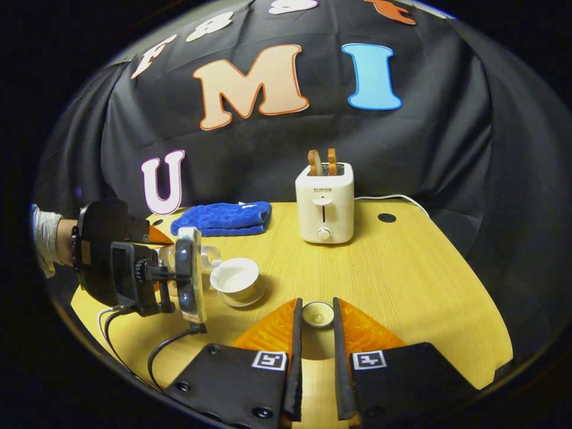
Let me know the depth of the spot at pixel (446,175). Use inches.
17.5 inches
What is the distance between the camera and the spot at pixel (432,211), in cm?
53.9 centimetres
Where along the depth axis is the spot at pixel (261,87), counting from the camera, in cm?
48.5 centimetres
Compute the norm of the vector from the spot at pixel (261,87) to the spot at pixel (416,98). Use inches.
19.0 inches
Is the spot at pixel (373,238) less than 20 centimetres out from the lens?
no
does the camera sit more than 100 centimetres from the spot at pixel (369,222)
no
